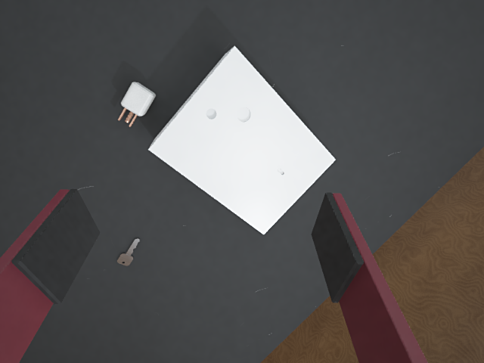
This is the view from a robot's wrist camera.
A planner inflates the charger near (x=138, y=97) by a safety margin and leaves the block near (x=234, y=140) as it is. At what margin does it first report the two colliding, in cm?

3

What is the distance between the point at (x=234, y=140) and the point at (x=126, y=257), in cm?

24

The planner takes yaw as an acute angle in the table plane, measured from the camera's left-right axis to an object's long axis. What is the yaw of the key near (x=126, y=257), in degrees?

55

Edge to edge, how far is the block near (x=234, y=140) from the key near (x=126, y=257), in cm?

13

